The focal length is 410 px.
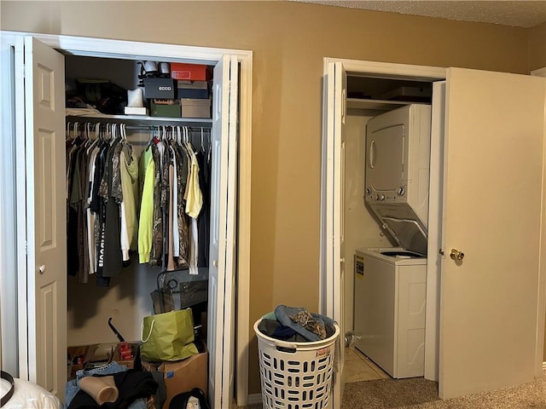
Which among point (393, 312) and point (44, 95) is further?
point (393, 312)

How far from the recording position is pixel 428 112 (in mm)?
2828

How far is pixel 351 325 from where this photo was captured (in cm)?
348

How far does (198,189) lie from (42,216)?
3.13 ft

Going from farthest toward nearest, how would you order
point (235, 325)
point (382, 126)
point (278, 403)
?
point (382, 126)
point (235, 325)
point (278, 403)

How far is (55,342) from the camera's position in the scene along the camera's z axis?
2.22m

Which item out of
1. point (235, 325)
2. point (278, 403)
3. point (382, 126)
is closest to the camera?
point (278, 403)

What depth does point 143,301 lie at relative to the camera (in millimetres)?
3293

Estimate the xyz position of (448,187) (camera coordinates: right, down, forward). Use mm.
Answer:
(1068, -101, 2518)

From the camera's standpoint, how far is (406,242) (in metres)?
3.24

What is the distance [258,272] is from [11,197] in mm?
1368

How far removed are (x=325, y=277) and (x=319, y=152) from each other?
76 centimetres

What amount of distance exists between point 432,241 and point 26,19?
271 cm

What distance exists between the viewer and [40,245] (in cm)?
203

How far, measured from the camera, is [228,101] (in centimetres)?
216

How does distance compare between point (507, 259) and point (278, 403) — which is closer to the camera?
point (278, 403)

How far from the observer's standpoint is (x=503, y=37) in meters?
2.79

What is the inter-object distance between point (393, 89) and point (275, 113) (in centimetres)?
145

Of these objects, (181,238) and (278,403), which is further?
(181,238)

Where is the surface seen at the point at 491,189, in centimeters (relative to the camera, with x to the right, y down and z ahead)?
(137, -9, 259)

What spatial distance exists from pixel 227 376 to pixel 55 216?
1.26 metres

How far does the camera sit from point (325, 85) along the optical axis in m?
2.46

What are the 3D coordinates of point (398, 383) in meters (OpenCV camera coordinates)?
(0.85, 1.21, 2.79)
